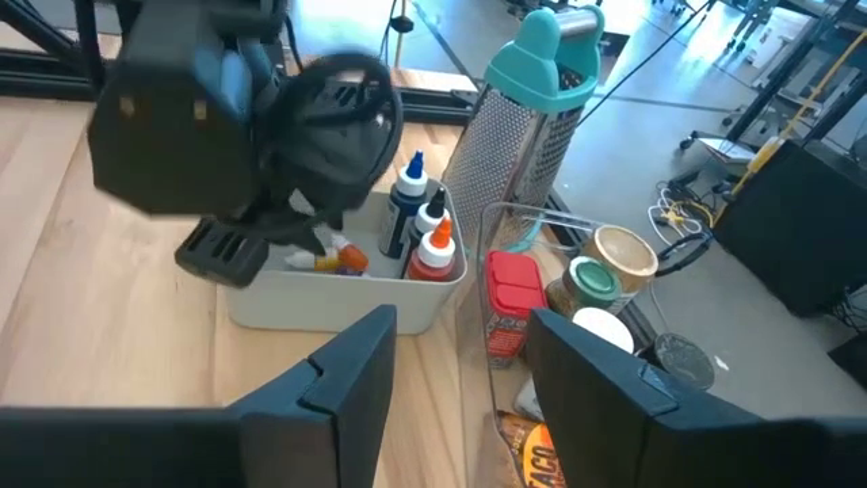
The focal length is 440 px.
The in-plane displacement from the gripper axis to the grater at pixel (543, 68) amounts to 0.08 metres right and 0.07 metres up.
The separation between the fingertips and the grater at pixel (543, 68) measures 0.32 metres.
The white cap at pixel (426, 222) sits 0.26 metres from the gripper's fingertips.
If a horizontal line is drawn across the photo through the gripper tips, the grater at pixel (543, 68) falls above it.
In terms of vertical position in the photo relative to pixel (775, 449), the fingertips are further up.
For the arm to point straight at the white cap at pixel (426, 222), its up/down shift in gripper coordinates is 0.05 metres down.
